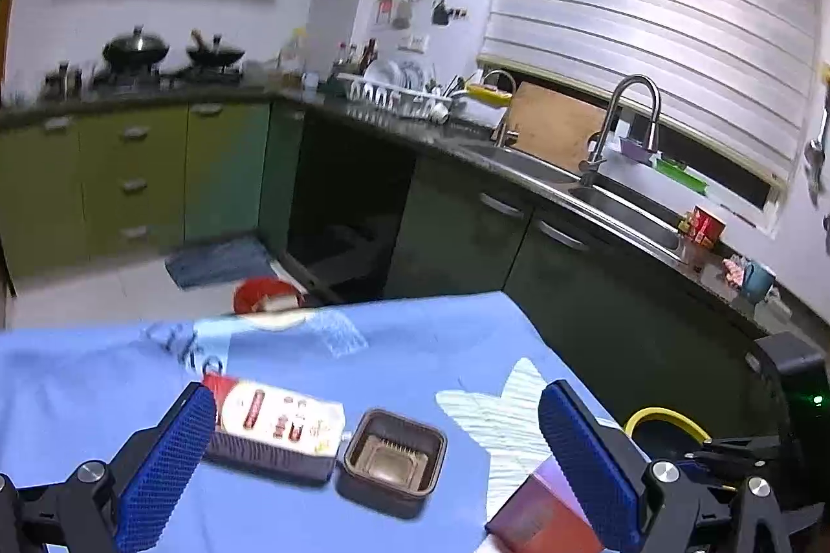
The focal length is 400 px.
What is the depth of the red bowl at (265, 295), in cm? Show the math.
Physical size ≈ 23.0 cm
Edge pixels: (232, 297), (296, 291)
Size in the image = sqrt((296 - 232)^2 + (297 - 291)^2) = 64 px
Depth = focal length * physical size / size in the image = 400 * 23.0 / 64 = 143.8 cm
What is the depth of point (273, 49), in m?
2.01
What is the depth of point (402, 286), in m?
1.34
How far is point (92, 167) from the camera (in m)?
1.23
